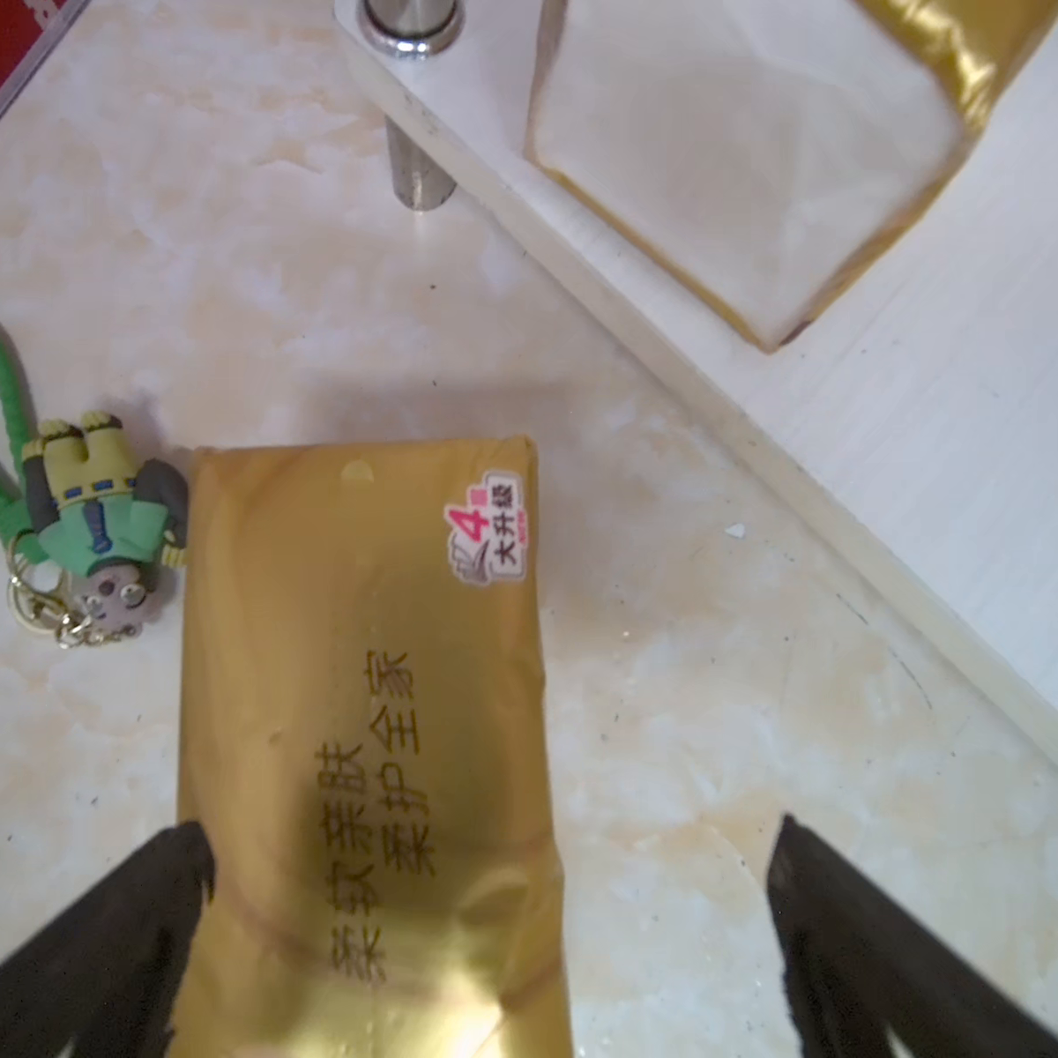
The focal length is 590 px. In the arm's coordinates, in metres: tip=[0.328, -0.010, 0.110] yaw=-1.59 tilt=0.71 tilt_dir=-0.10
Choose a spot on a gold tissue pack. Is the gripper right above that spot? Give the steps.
Gold tissue pack: pixel (366, 791)
Going straight down, the gripper lands at: (467, 819)
Error right in the image ~ -0.020 m
Error up in the image ~ 0.006 m
Image right, in the arm's axes = (cos(yaw), sin(yaw)) = (cos(-1.59), sin(-1.59)) = (-0.019, -1.000)
Image up, in the arm's axes = (-sin(yaw), cos(yaw)) = (1.000, -0.019)
Move = error right * image right + error up * image up = -0.020 * (-0.019, -1.000) + 0.006 * (1.000, -0.019) = (0.006, 0.020) m
Target = tip + move = (0.328, -0.010) + (0.006, 0.020) = (0.334, 0.010) m
Distance to move = sqrt(0.006**2 + 0.020**2) = 0.021 m
Lined up (within 0.02 m)? 0.021 >= 0.02, so no
